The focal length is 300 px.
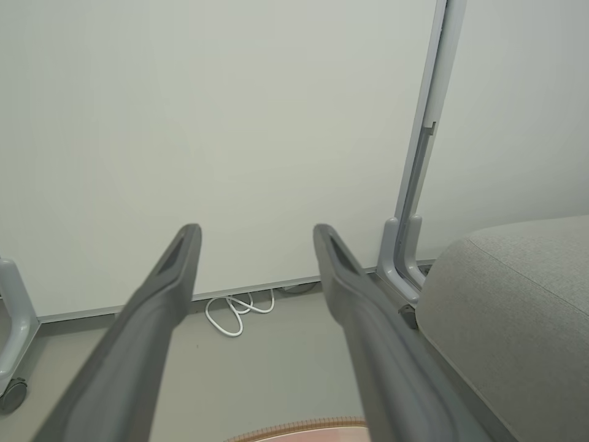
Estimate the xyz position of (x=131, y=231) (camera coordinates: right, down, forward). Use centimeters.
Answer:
(-36.7, 2.5, 64.6)

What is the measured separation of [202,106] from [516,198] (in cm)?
100.6

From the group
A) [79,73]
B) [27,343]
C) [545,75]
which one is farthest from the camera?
[545,75]

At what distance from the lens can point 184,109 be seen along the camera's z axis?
576 mm

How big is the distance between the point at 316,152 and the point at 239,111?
20.5 cm

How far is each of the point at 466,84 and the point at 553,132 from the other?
1.319 ft

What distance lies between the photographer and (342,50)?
0.630m

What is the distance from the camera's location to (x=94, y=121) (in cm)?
53.0

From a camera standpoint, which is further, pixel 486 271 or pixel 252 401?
pixel 252 401

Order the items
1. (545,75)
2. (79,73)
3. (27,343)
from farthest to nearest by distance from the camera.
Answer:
(545,75) > (27,343) > (79,73)

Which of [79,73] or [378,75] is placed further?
[378,75]

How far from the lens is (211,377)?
0.653 m

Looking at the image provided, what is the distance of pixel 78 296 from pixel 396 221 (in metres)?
0.850

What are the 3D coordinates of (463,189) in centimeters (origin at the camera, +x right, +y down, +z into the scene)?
(49.6, -9.4, 91.5)

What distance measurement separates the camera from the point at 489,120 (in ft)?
2.739

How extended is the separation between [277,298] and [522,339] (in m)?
0.588

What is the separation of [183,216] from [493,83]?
2.789 ft

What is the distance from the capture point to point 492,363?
1.628 feet

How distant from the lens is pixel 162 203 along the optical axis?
640mm

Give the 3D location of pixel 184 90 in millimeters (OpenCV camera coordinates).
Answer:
(-215, -257, 561)

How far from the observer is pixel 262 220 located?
74.1cm

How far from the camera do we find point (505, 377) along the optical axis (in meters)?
0.477
